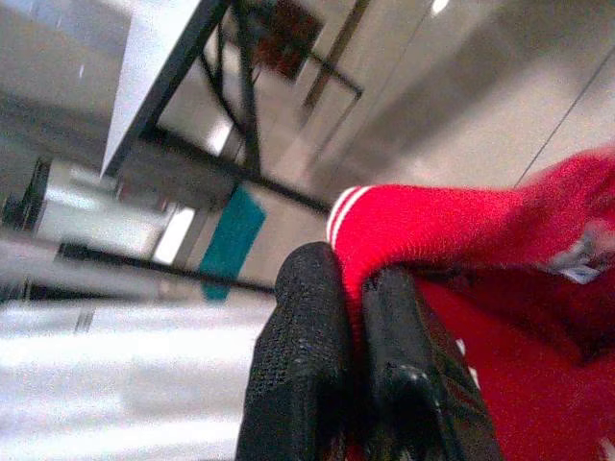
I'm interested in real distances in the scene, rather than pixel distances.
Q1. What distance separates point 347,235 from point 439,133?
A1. About 38 inches

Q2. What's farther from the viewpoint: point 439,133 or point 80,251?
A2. Point 439,133

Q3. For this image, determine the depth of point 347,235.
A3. About 3 inches

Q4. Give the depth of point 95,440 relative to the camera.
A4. About 15 inches

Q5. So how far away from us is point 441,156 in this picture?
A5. About 37 inches

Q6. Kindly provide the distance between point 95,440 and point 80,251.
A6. About 9 inches

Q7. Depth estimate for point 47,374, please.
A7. About 17 inches

